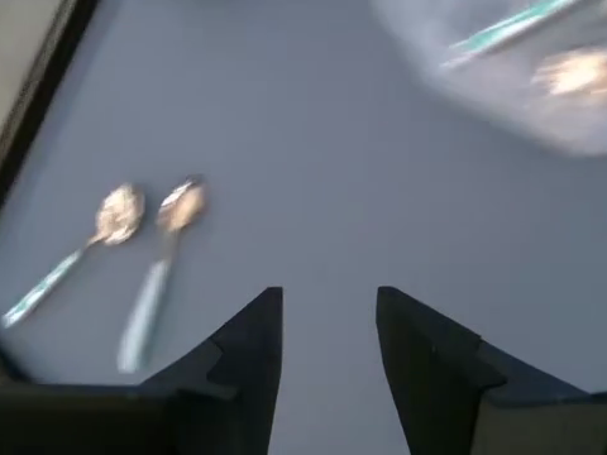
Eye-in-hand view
The sideways direction that takes the gripper away from the pale green handle seen at (x=18, y=311) is right.
The photo shows the pale-handled spoon seen at (x=181, y=206), relative to the pale green handle seen at (x=18, y=311), on the right.
Along the image's vertical axis, the pale-handled spoon seen at (x=181, y=206) is displaced from the pale green handle seen at (x=18, y=311) in this direction: up.
